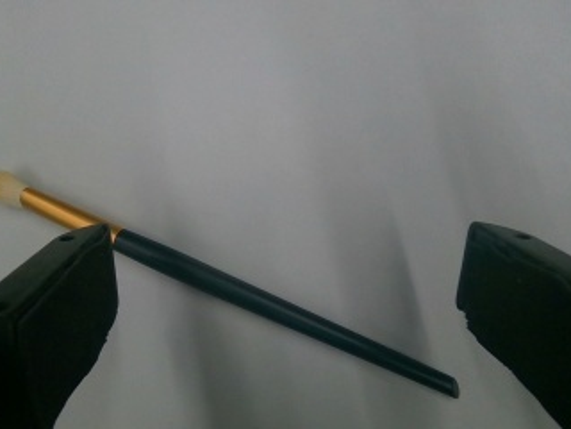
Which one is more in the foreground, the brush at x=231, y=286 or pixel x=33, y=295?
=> Pixel x=33, y=295 is nearer the lens.
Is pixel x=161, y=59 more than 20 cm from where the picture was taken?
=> no
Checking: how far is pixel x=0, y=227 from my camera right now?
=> It's roughly 12.2 cm from the lens.
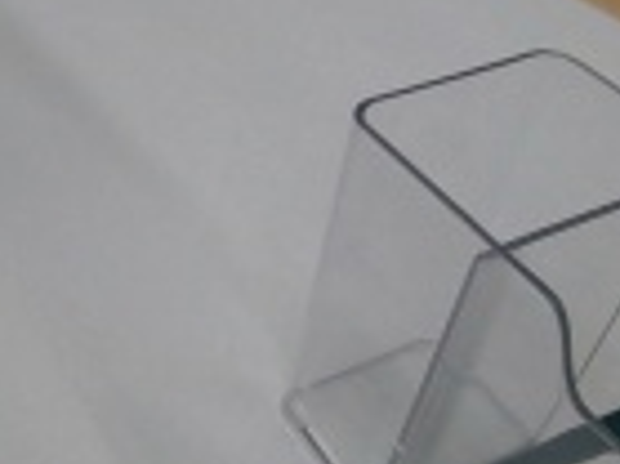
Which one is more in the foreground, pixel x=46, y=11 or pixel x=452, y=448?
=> Pixel x=452, y=448 is nearer the lens.
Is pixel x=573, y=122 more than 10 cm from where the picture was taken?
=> yes
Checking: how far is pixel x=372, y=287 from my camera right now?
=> It's roughly 22.7 cm from the lens.
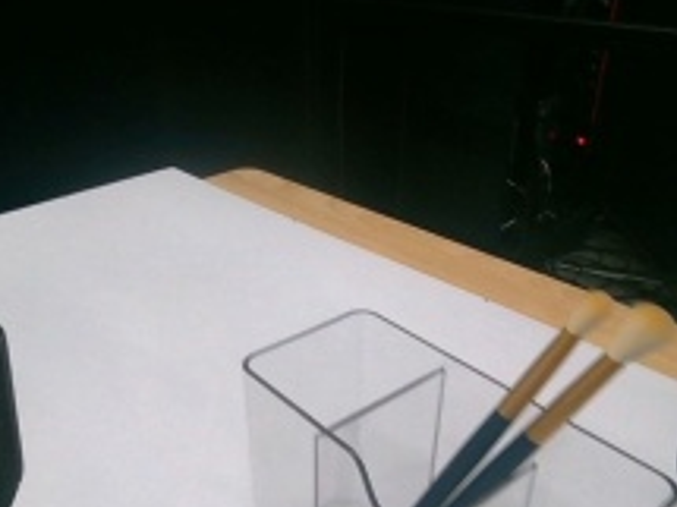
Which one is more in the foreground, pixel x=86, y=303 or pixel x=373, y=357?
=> Pixel x=373, y=357 is nearer the lens.
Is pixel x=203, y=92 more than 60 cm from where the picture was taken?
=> yes
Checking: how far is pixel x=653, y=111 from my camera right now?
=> It's roughly 173.7 cm from the lens.
